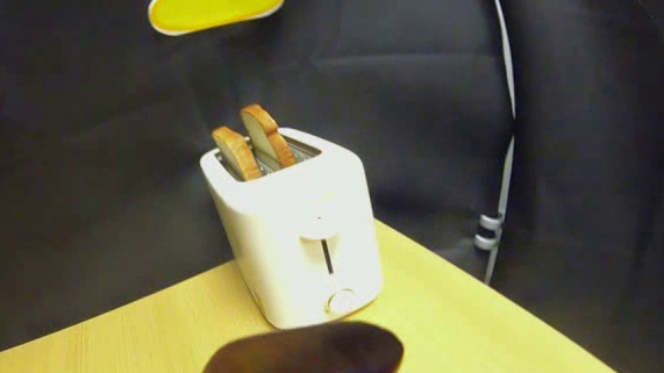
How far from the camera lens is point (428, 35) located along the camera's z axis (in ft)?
1.40

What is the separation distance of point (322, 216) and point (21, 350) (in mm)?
433

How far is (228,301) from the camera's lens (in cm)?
39.0

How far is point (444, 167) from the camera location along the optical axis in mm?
521

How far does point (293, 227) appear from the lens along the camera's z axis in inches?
10.90

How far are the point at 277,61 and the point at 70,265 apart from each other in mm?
354

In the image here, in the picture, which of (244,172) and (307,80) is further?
(307,80)

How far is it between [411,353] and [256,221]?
0.18 m

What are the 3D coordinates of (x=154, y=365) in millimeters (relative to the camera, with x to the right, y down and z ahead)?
(-167, 202, 300)

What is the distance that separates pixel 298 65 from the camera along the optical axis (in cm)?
41.7

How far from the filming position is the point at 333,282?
0.31 meters

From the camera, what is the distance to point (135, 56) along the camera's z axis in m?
0.30

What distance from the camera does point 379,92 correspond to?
1.496ft

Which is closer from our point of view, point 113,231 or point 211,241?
point 113,231

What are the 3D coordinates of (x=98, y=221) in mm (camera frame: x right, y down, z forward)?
(-243, 38, 337)

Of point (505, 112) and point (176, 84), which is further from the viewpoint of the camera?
point (505, 112)

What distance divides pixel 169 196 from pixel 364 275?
0.752 feet

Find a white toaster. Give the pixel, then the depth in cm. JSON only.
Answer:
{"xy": [297, 230], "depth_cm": 27.8}
